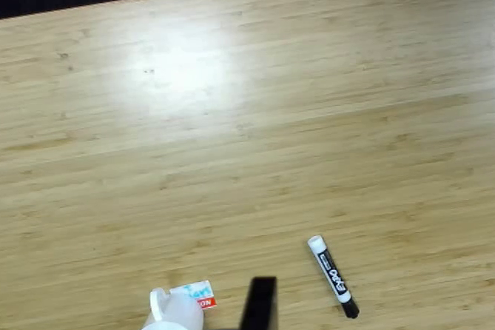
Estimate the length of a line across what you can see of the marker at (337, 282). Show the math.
Real size: about 11.7 cm
Opposite edges: (313, 237), (356, 317)
Size in the image = sqrt((356 - 313)^2 + (317 - 237)^2) = 91 px
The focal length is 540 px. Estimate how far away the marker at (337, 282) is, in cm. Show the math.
Depth = focal length * real size / size in the image = 540 * 11.7 / 91 = 69.4 cm
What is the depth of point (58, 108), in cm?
59.5
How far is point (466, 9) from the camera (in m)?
0.59
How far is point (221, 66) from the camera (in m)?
0.59
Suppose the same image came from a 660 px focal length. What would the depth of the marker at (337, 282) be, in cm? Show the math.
Depth = focal length * real size / size in the image = 660 * 11.7 / 91 = 84.9 cm
